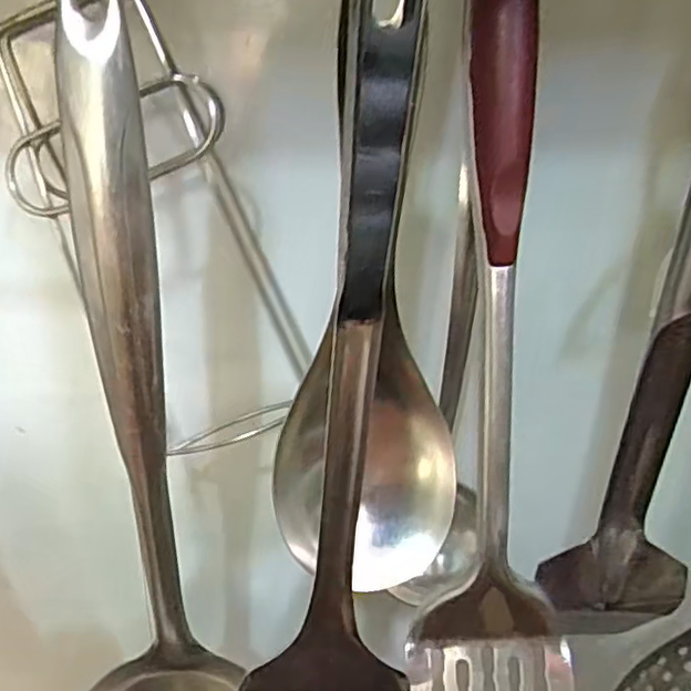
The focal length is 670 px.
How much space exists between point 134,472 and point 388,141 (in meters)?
0.15

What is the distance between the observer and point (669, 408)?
254 millimetres

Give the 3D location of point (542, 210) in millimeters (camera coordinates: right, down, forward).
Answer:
(90, -61, 341)

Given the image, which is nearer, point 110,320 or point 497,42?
point 110,320

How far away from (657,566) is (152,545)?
0.20 m

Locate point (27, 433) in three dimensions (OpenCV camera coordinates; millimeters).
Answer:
(-175, 48, 350)

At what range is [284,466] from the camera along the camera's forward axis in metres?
0.24

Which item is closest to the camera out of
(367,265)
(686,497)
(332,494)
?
(367,265)

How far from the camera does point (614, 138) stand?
319mm

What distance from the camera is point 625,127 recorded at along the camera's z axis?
31.6cm

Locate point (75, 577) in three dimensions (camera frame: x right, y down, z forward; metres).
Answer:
(-0.166, 0.143, 0.385)

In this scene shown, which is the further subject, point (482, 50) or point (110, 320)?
point (482, 50)

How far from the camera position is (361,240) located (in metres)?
0.20

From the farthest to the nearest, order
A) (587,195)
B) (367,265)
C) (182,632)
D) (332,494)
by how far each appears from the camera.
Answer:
1. (587,195)
2. (182,632)
3. (332,494)
4. (367,265)

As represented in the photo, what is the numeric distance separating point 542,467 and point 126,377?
22.7 centimetres

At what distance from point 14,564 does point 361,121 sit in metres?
0.33

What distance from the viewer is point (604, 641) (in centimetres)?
42.0

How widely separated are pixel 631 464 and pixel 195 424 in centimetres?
20.3

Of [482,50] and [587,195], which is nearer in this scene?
[482,50]

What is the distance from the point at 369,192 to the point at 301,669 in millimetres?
170

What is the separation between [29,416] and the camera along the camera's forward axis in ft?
1.14

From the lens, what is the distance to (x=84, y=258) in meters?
0.21

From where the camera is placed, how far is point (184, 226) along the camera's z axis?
1.038 ft
